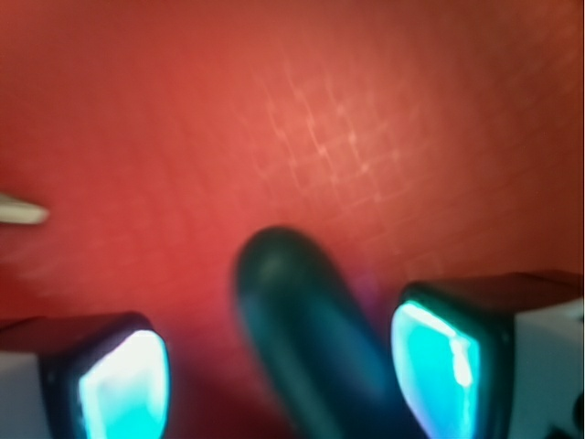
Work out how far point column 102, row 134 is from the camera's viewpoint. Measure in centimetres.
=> Approximately 9.2 centimetres
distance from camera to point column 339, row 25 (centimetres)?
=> Approximately 8.8 centimetres
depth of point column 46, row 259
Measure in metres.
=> Approximately 0.094 metres
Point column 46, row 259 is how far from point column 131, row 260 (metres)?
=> Approximately 0.031 metres
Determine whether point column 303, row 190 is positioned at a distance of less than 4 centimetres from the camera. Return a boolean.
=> False
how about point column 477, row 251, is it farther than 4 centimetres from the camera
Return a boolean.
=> True
